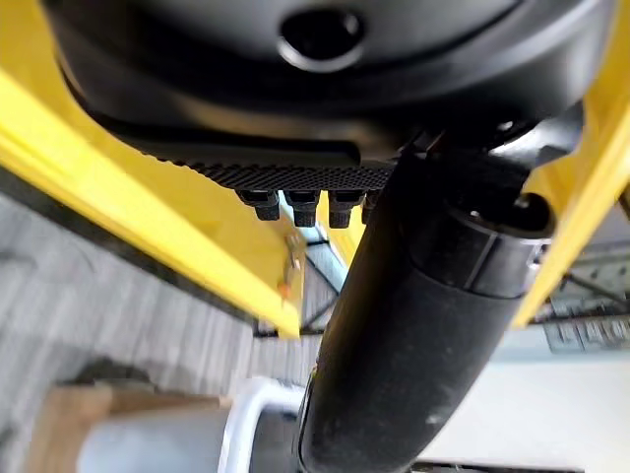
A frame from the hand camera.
(1) Checking: how far is the surface at (33,107) from my camera right now? Answer in a sentence.
Solution: From the viewpoint of this photo, the surface at (33,107) is 40.5 cm away.
(2) camera to the surface at (58,310) distance pls
Answer in a sentence.
Solution: The surface at (58,310) is at a depth of 57.4 cm.
(3) Which one is more distant from the lens: the surface at (308,187) or the surface at (130,301)? Answer in a sentence.
Solution: Between the surface at (308,187) and the surface at (130,301), the greater distance from the camera belongs to the surface at (130,301).
(4) Hey, which is nearer the camera, the surface at (57,284) or the surface at (374,277)? Answer in a sentence.
Solution: Of the surface at (57,284) and the surface at (374,277), the camera is closer to the surface at (374,277).
(5) How far is the surface at (396,327) from where the picture was taken? Answer in a sentence.
Solution: The range from the camera to the surface at (396,327) is 6.4 cm.
(6) How far apart are the surface at (57,284) and the surface at (308,187) in real space, point to point? Answer in a sentence.
Solution: The real-world distance between the surface at (57,284) and the surface at (308,187) is approximately 70.9 cm.
